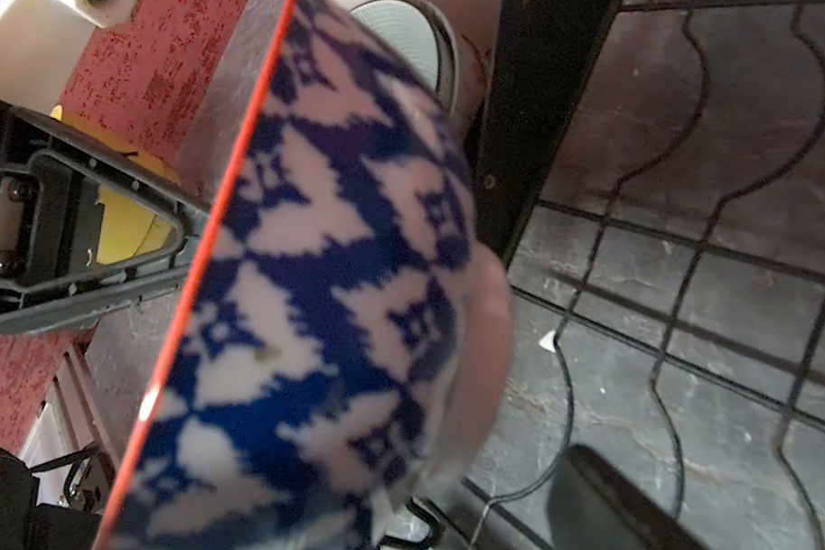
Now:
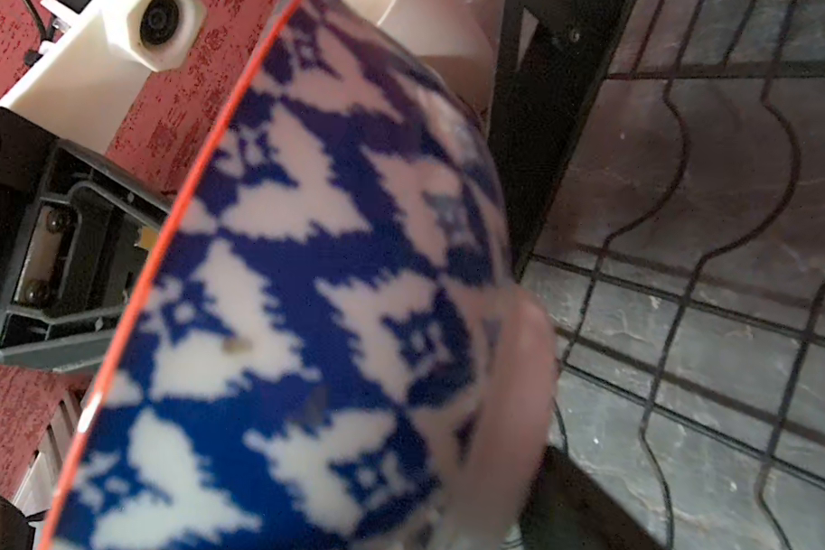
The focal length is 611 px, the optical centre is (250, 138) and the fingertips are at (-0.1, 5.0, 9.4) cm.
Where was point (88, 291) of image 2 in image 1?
[55, 255]
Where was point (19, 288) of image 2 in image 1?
out of view
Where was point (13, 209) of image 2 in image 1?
out of view
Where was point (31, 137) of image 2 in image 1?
out of view
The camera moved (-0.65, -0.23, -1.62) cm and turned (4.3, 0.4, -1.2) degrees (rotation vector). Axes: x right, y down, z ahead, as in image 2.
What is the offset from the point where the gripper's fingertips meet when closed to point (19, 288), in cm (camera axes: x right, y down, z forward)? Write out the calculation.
Same point in image 1: out of view, so can't triangulate
Estimated depth: about 18.3 cm
Right of the camera: about -6.9 cm
Down from the camera: about 4.2 cm
From the fingertips = (right, down, depth) - fingertips = (-6.9, 4.2, 18.3) - (-0.1, 5.0, 9.4) = (-6.8, -0.8, 8.9) cm
Is that point where the fingertips would close? no
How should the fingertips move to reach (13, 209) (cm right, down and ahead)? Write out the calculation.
Same point in image 1: out of view, so can't triangulate
Estimated depth: about 19.2 cm
Right of the camera = (x - centre x) * depth / focal length = (13 - 250) * 19.2 / 611 = -7.4 cm
Down from the camera = (y - centre y) * depth / focal length = (209 - 138) * 19.2 / 611 = 2.2 cm
From the fingertips = (right, down, depth) - fingertips = (-7.4, 2.2, 19.2) - (-0.1, 5.0, 9.4) = (-7.3, -2.8, 9.8) cm
Is that point where the fingertips would close? no
